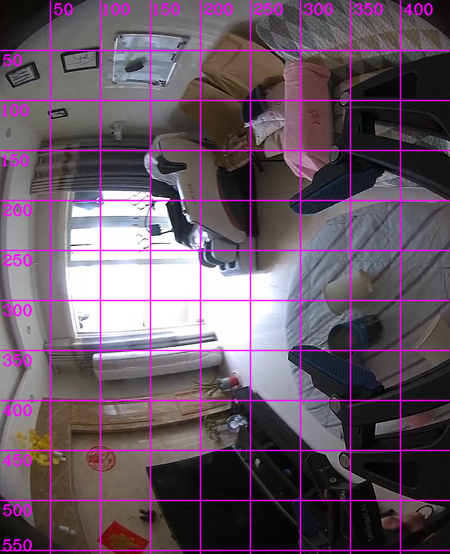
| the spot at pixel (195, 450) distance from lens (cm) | 153 |
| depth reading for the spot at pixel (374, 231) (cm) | 35 |
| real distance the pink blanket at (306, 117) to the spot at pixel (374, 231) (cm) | 63 |
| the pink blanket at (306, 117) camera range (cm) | 63 |
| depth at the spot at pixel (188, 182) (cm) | 156 |
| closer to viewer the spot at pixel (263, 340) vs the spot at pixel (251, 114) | spot at pixel (251, 114) |
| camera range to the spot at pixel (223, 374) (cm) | 275 |
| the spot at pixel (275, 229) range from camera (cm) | 172 |
